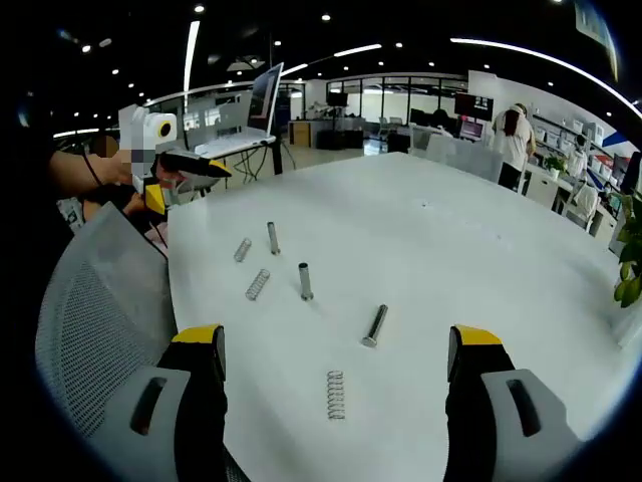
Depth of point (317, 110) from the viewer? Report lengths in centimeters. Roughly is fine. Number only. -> 414
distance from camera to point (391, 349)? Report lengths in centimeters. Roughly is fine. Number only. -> 19
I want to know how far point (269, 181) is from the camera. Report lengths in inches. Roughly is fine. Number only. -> 23
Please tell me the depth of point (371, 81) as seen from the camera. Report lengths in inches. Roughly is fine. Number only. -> 157
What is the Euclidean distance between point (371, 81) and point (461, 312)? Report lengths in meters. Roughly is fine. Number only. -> 5.41
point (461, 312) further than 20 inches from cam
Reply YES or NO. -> NO
